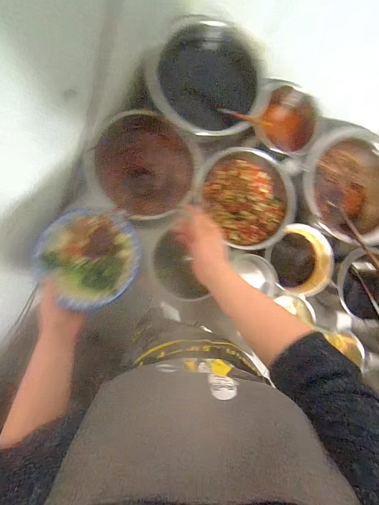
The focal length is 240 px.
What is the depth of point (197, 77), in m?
0.493
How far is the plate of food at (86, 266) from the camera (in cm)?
48.7
